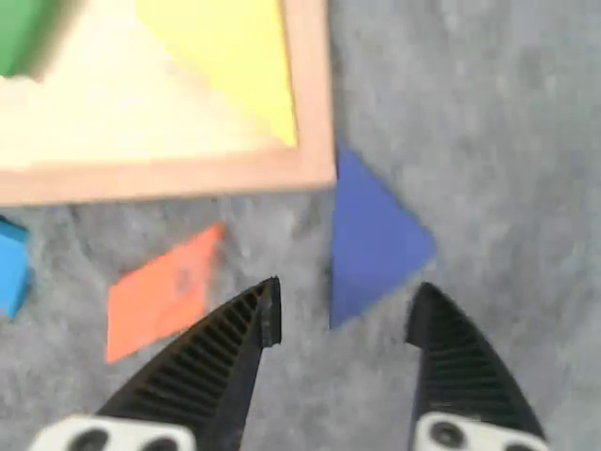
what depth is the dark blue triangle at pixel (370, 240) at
143 mm
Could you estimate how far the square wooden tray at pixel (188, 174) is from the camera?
133 mm
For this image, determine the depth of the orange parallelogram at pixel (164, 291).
145 mm
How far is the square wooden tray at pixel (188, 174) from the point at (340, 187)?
48 mm
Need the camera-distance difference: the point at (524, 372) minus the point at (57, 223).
27 mm
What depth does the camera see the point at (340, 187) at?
134 mm
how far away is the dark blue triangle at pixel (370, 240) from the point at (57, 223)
107 mm
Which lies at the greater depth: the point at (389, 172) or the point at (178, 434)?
the point at (389, 172)
